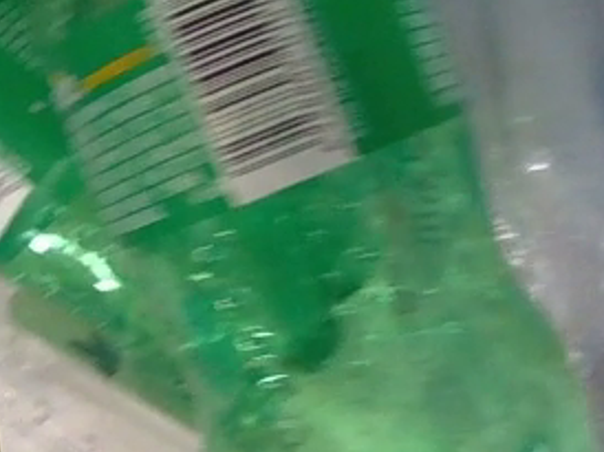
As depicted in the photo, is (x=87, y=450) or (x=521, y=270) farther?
(x=87, y=450)

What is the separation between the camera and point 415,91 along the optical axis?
122 mm

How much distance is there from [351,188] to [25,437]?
0.410 ft

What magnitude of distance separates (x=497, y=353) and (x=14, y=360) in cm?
13.2

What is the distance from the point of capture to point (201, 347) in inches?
5.04

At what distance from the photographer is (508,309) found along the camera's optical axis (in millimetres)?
132

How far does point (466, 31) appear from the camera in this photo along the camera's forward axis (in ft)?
0.516

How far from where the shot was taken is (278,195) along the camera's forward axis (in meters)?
0.117

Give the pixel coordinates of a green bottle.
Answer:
(296,239)

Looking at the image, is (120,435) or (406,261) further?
(120,435)

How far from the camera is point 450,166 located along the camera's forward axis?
12.6cm

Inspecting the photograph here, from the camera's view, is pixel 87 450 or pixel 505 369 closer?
pixel 505 369

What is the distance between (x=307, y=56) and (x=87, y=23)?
1.26 inches

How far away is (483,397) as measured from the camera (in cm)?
12.7

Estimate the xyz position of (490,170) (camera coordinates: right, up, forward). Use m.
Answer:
(0.036, 0.011, 0.164)

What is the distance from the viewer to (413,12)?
0.126 m

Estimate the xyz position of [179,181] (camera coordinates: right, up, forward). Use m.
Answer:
(-0.017, 0.006, 0.119)

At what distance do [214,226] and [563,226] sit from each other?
0.085 meters
